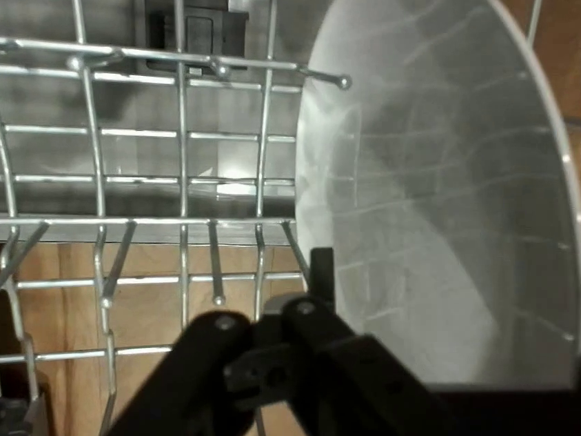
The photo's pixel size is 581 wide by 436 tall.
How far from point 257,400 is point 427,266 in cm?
10.6

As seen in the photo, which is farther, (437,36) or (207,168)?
(207,168)

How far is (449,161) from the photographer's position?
0.597ft

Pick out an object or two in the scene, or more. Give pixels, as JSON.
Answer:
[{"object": "wire plate holder", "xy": [137, 221]}]

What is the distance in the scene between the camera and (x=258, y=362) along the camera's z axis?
0.373ft

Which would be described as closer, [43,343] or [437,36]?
[437,36]

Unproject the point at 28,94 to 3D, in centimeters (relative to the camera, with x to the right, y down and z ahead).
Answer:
(-12.7, -6.0, 26.2)

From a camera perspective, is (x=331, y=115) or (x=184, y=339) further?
(x=331, y=115)

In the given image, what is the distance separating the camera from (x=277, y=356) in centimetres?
11.5

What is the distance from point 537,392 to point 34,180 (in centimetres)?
25.6

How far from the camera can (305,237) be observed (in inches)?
10.55

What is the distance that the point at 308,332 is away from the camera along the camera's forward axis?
11.2cm

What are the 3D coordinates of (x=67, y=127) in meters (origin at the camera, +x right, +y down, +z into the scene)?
(-0.109, -0.044, 0.263)

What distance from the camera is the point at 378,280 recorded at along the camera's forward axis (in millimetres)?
226

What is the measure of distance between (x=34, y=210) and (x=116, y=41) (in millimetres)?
103

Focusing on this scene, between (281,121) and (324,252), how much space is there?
13.9cm

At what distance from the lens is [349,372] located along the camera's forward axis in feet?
0.294

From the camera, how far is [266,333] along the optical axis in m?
0.121
